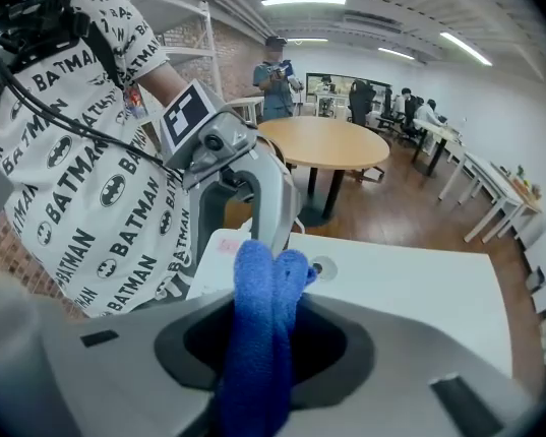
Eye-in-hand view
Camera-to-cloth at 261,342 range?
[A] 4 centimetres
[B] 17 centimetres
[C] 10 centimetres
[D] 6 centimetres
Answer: [D] 6 centimetres
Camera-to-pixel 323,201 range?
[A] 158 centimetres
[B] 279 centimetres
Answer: [A] 158 centimetres
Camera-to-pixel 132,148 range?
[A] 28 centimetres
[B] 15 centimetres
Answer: [B] 15 centimetres
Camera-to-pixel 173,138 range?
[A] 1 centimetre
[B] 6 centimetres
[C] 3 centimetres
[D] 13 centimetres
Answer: [D] 13 centimetres
